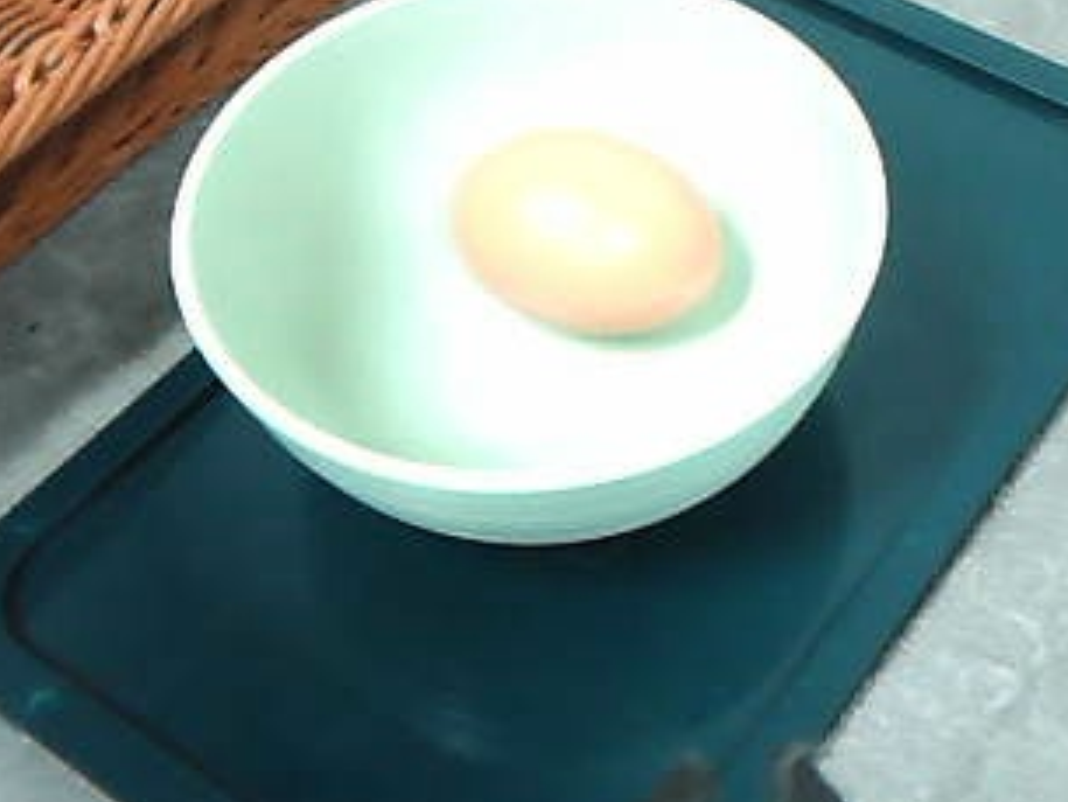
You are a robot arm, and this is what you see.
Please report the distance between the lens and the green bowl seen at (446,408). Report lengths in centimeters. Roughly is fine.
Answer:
About 34 cm
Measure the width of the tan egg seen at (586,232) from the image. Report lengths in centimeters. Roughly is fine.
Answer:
About 4 cm
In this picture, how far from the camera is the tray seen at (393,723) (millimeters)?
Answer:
About 305 mm
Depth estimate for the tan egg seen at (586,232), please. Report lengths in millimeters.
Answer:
About 336 mm
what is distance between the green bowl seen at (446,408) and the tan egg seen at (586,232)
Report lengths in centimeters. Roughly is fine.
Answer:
About 5 cm
